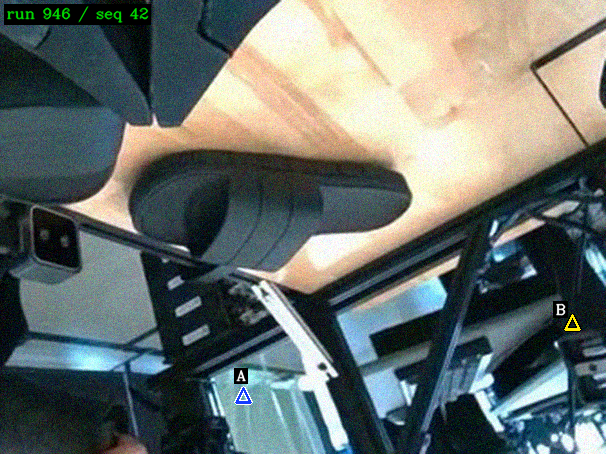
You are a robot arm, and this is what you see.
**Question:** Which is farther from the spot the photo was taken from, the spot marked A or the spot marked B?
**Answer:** It would be the spot marked A.

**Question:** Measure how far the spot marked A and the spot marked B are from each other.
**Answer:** Estimated: 3166 mm.

